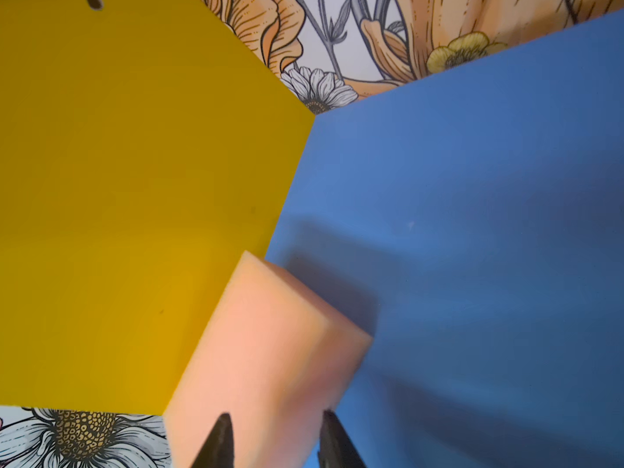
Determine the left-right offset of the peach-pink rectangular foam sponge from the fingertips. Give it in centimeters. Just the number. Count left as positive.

-0.3

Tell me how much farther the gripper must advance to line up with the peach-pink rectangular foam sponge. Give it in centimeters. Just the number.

2.6

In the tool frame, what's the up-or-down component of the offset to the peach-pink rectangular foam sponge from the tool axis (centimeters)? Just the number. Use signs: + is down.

-0.5

